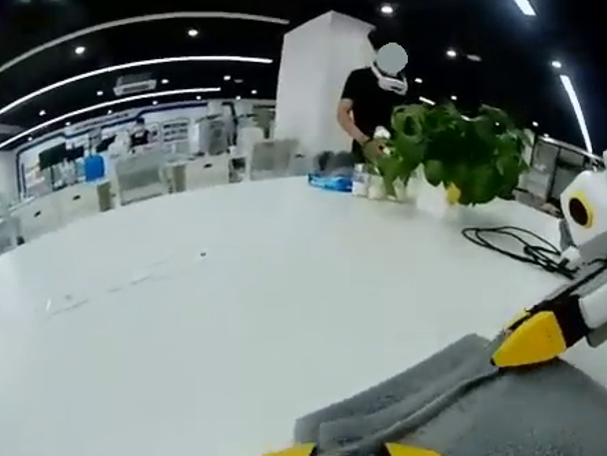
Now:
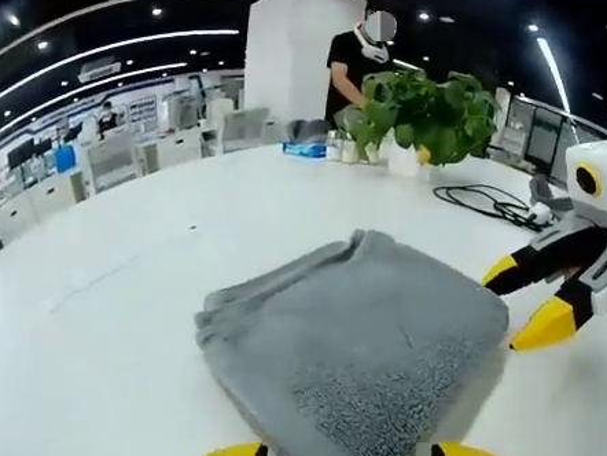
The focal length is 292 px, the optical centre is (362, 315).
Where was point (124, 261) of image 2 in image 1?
[131, 281]
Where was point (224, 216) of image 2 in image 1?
[241, 244]
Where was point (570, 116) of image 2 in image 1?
[592, 156]
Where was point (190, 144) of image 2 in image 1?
[218, 170]
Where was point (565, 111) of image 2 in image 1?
[587, 151]
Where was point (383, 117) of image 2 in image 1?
[412, 151]
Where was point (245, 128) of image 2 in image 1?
[273, 158]
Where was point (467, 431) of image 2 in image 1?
out of view
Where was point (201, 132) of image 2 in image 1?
[230, 159]
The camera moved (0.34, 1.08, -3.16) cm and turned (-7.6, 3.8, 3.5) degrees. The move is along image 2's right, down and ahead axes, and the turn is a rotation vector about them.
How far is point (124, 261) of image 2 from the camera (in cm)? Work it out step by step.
Match in image 1: (131, 281)
Lens distortion: too large to triangulate
Depth by eye: about 27.8 cm
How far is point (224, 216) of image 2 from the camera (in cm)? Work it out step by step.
Match in image 1: (241, 244)
Lens distortion: too large to triangulate
Depth by eye: about 38.4 cm
